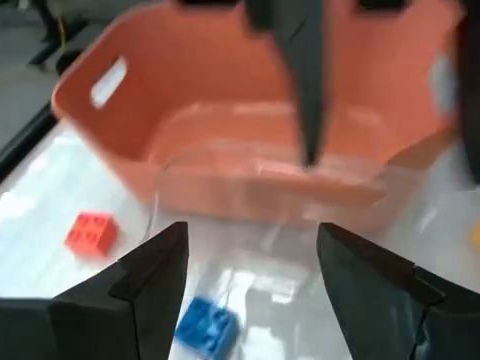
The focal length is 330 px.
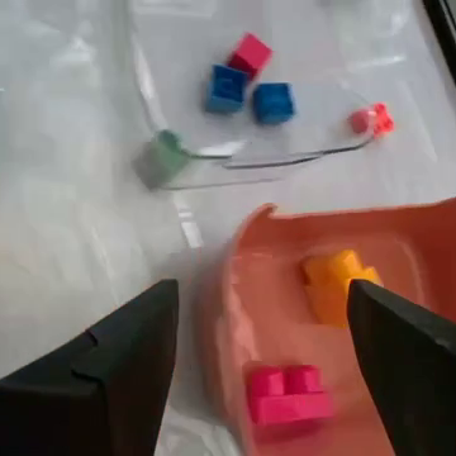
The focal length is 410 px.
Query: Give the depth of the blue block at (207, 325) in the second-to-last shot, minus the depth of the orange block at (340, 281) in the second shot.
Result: -13.2 centimetres
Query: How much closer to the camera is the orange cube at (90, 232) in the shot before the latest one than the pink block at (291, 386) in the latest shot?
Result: 6.9 centimetres
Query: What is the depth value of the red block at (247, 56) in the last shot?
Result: 36.0 centimetres
